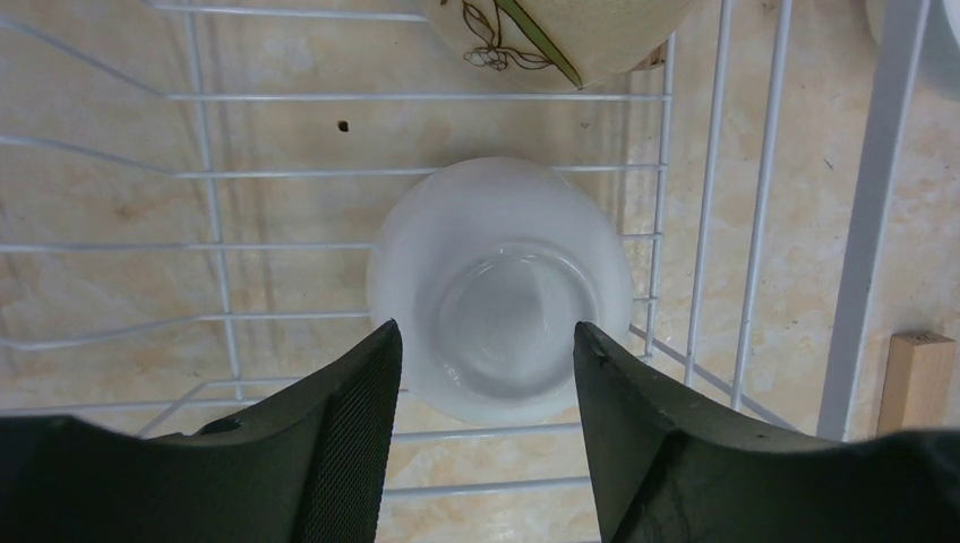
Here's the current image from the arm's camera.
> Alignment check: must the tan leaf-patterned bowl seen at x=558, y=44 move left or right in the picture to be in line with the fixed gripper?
Left.
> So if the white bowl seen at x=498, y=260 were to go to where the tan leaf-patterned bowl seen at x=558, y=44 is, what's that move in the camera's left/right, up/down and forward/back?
Right 1.9 centimeters; up 6.9 centimeters; back 0.6 centimeters.
